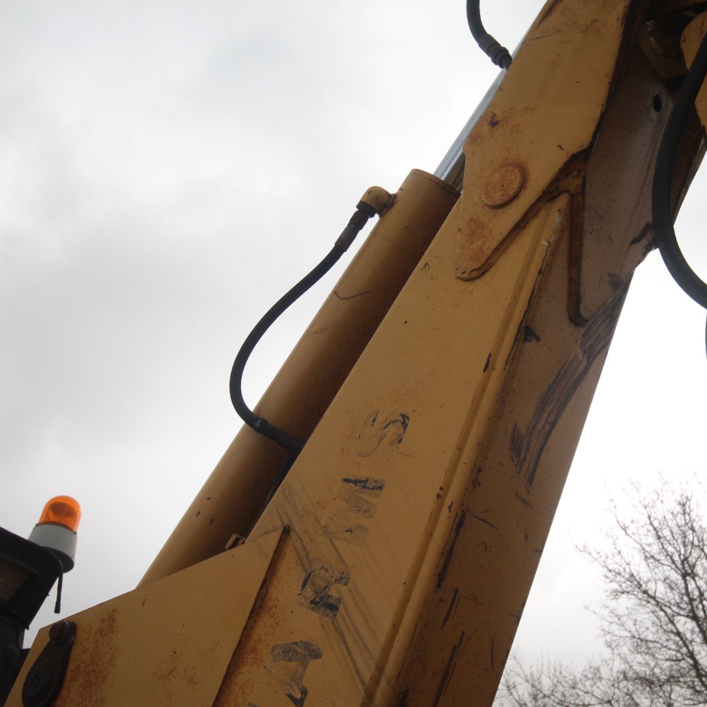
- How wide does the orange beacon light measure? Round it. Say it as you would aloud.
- Twelve centimetres.
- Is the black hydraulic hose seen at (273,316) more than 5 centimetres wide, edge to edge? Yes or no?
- No.
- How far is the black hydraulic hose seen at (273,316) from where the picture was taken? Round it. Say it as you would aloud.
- One hundred ninety-seven centimetres.
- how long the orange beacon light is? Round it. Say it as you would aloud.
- Twenty-two centimetres.
